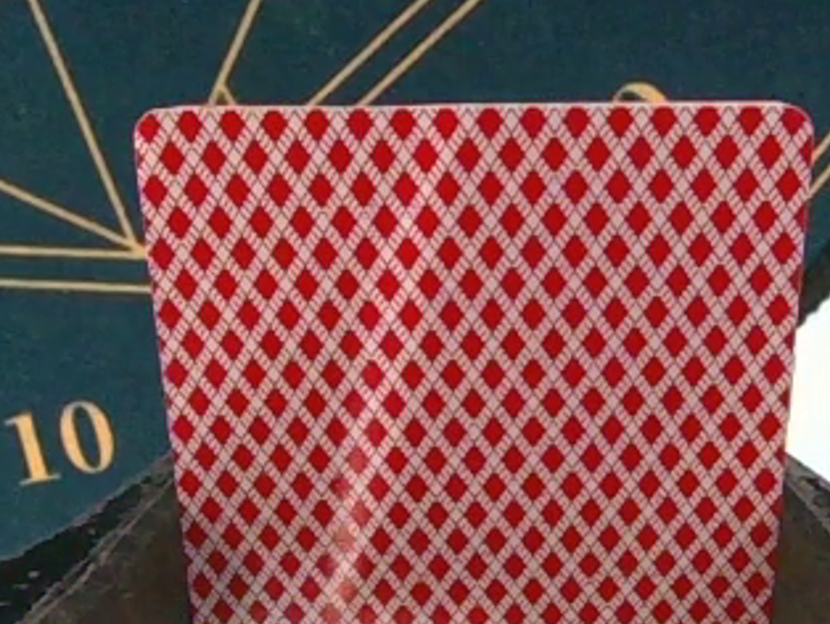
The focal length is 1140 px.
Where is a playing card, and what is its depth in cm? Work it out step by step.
Position in the image: (479, 286)
Edges: (179, 485), (781, 479)
Span in the image = √((781 - 179)² + (485 - 479)²) = 602 px
Actual span ≈ 6.2 cm
Distance from the camera = focal length × actual span / span in the image = 1140 × 6.2 / 602 = 11.7 cm
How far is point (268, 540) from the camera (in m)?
0.117
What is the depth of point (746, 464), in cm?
11.5
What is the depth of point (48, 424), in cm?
25.2
